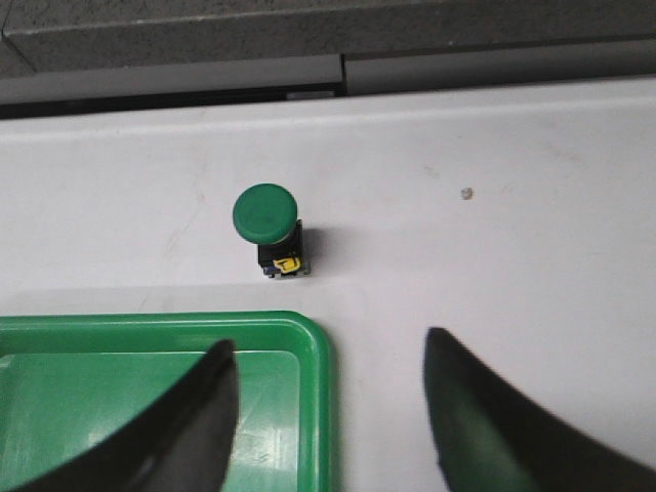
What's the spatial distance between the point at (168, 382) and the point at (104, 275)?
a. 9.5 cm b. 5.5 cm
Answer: a
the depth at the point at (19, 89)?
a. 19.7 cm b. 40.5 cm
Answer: b
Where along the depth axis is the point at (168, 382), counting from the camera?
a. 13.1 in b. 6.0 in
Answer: a
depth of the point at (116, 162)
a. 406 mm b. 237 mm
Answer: a
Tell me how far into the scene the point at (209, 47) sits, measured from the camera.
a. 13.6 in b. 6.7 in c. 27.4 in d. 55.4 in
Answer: a
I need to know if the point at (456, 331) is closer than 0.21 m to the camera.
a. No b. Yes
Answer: a
